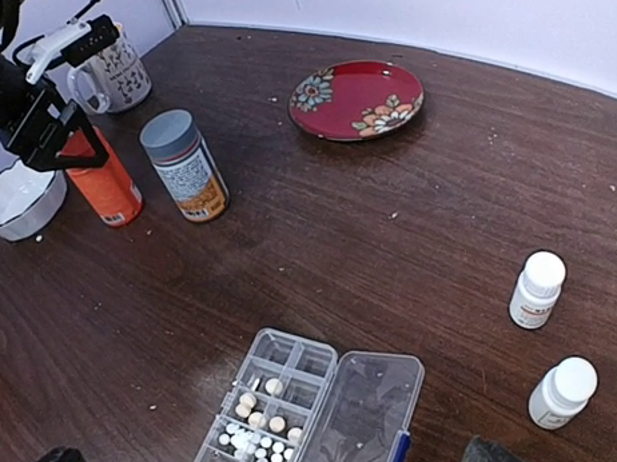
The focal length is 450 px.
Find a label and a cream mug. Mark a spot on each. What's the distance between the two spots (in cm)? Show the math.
Label: pixel (191, 182), depth: about 41.5 cm
Cream mug: pixel (115, 75), depth: about 60.9 cm
Gap across the image: about 23.9 cm
Depth gap = 60.9 - 41.5 = 19.4 cm
Total distance = sqrt(gap across the image^2 + depth gap^2) = sqrt(23.9^2 + 19.4^2) = 30.8 cm
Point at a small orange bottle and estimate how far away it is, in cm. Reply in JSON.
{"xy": [108, 188], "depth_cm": 45.3}
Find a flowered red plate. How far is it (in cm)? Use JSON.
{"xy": [358, 99], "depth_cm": 51.1}
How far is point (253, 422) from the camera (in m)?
0.309
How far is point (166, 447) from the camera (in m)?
0.318
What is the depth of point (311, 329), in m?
0.353
